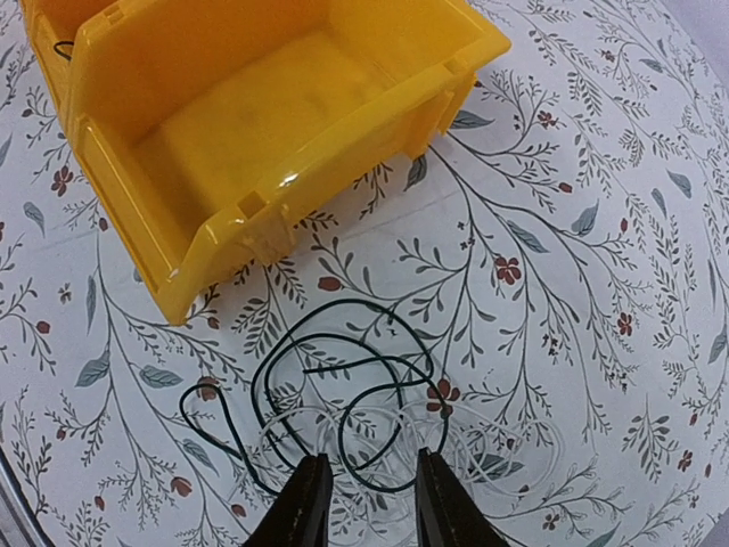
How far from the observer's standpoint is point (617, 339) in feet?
0.653

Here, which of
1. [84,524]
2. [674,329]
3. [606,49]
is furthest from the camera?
[606,49]

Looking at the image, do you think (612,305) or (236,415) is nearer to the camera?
(236,415)

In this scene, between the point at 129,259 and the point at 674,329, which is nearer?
the point at 129,259

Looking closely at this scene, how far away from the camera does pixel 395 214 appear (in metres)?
0.196

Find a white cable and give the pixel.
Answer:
(559, 448)

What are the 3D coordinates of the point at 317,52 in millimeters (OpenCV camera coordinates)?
(-29, -129, 205)

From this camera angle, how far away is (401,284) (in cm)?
19.1

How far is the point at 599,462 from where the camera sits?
18.5 cm

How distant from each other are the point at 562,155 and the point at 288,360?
0.200m

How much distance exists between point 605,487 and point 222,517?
223 millimetres

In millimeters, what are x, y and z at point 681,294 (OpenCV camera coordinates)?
(222, 17, 210)

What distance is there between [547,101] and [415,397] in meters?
0.202

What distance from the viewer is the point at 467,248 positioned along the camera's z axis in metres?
0.197

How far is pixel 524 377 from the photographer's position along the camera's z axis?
0.621 feet

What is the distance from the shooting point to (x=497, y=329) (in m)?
0.192

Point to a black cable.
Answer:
[350, 304]

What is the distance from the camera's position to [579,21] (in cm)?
24.3

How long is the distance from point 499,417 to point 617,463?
98mm
